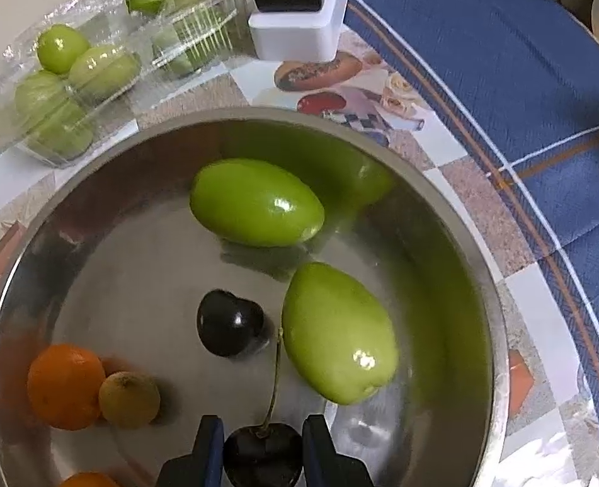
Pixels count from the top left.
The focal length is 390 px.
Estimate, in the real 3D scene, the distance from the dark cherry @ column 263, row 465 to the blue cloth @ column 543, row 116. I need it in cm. It comes to 23.3 cm.
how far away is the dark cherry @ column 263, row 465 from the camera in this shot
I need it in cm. 10.4 cm or so.
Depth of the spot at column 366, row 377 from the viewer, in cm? The depth is 11.9 cm.
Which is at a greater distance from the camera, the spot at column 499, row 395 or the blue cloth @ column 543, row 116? That would be the blue cloth @ column 543, row 116.
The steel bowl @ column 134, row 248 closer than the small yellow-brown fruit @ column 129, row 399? Nope
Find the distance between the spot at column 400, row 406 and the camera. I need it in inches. It's about 5.5 in away.
